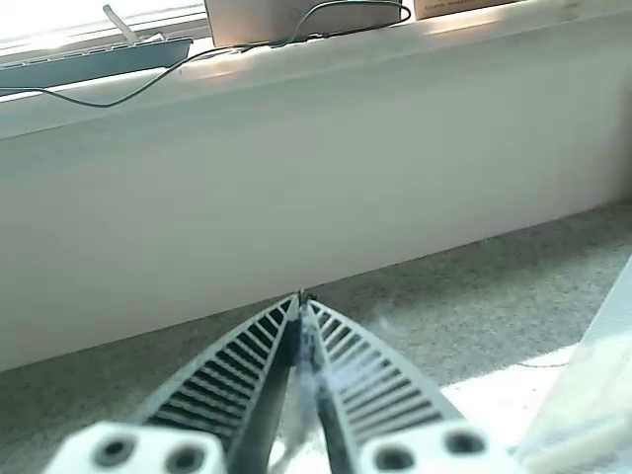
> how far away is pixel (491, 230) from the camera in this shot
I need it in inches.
22.6 inches
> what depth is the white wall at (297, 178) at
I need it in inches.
19.1 inches
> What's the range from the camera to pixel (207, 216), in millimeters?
477 millimeters
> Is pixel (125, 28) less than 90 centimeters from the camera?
yes
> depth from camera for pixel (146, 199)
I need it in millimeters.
455 millimeters
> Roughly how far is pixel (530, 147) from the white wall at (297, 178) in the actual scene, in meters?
0.292 meters
